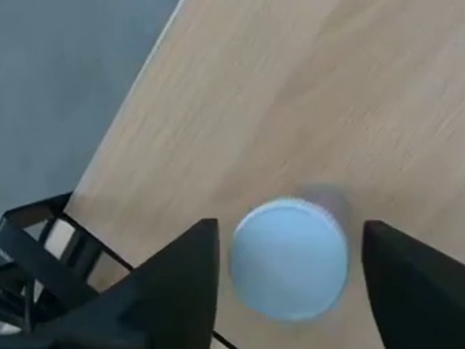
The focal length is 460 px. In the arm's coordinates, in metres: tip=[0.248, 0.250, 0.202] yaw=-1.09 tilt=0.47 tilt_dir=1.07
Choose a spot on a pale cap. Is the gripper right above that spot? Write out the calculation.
Pale cap: pixel (288, 260)
Where the gripper would land: (293, 239)
Offset right in the picture ~ 0.002 m
Offset up in the picture ~ -0.002 m
Picture right, in the arm's axes = (cos(yaw), sin(yaw)) = (cos(-1.09), sin(-1.09)) = (0.462, -0.887)
Picture up, in the arm's axes = (-sin(yaw), cos(yaw)) = (0.887, 0.462)
Move = offset right * picture right + offset up * picture up = 0.002 * (0.462, -0.887) + (-0.002) * (0.887, 0.462) = (-0.001, -0.003) m
New position = tip + move = (0.248, 0.250) + (-0.001, -0.003) = (0.247, 0.247) m
Length of the move = sqrt((-0.001)**2 + (-0.003)**2) = 0.003 m
Lined up (within 0.02 m)? 0.003 < 0.02, so yes
